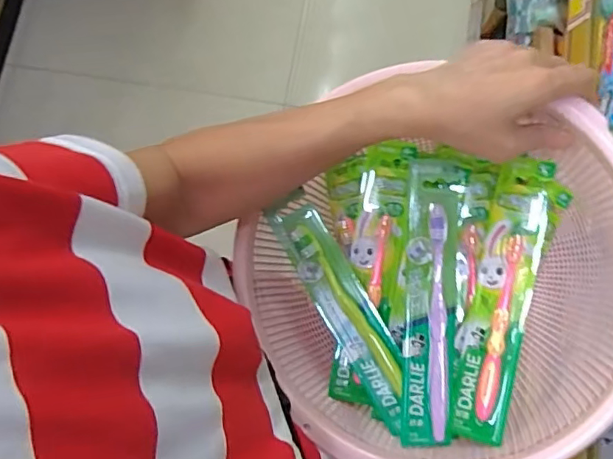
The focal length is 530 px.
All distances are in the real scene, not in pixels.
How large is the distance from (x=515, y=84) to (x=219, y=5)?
167.1 centimetres

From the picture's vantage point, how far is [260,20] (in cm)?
184.0

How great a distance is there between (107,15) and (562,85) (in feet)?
5.90

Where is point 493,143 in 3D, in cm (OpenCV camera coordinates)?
(12.6, -5.8, 35.9)

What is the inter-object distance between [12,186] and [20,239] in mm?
26

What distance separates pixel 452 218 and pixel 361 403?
179 mm

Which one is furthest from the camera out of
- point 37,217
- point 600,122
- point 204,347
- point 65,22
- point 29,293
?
point 65,22

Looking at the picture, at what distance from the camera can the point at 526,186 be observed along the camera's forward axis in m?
0.43

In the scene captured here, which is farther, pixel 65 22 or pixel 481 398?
pixel 65 22

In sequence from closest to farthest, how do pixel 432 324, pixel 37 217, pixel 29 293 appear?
1. pixel 29 293
2. pixel 37 217
3. pixel 432 324

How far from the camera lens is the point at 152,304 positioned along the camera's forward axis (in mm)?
286

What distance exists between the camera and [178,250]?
0.37 m

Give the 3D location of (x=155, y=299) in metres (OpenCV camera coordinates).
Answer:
(-0.083, 0.038, 0.290)

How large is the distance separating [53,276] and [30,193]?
45 mm

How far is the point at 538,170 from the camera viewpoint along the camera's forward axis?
1.410ft

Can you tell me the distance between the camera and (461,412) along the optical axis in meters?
0.42

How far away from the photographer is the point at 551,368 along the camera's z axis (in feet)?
1.47

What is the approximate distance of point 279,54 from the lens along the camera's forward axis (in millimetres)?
1900

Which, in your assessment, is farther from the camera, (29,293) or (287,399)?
(287,399)

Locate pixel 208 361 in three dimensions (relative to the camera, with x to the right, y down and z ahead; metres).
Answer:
(-0.055, 0.074, 0.298)

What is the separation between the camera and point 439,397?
42.3 centimetres

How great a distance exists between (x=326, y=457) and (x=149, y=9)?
5.805 feet
